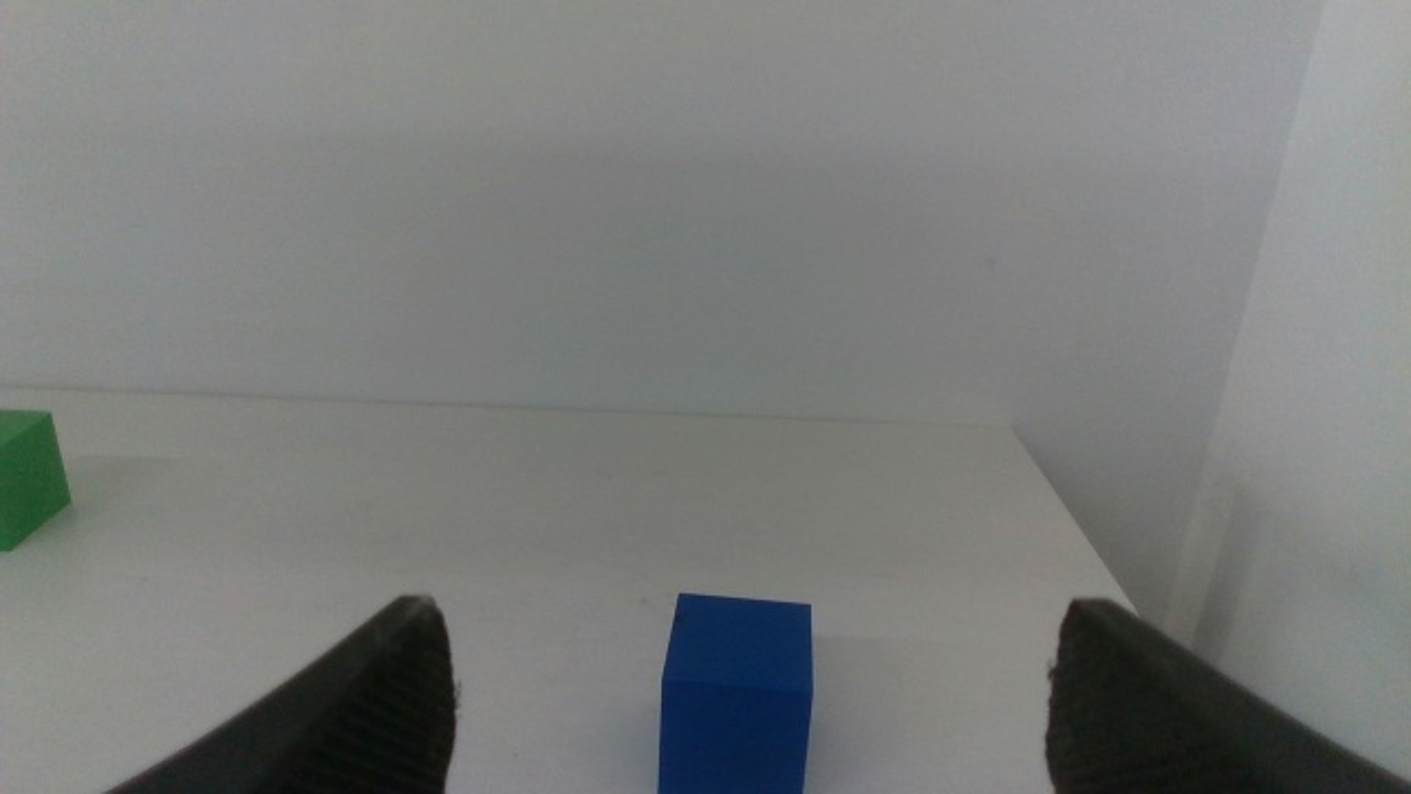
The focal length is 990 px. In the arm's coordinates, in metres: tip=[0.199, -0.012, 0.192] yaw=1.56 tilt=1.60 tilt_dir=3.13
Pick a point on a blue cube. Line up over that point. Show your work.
Blue cube: at (739, 684)
Going straight down, the gripper lands: below the picture
Offset right in the picture ~ 0.009 m
Offset up in the picture ~ 0.175 m
Picture right, in the arm's axes = (cos(yaw), sin(yaw)) = (cos(1.56), sin(1.56)) = (0.011, 1.000)
Picture up, in the arm's axes = (-sin(yaw), cos(yaw)) = (-1.000, 0.011)
Move = offset right * picture right + offset up * picture up = 0.009 * (0.011, 1.000) + 0.175 * (-1.000, 0.011) = (-0.175, 0.011) m
New position = tip + move = (0.199, -0.012) + (-0.175, 0.011) = (0.024, -0.001) m
Distance to move = sqrt((-0.175)**2 + 0.011**2) = 0.175 m
Already lined up (within 0.02 m)? 0.175 >= 0.02, so no
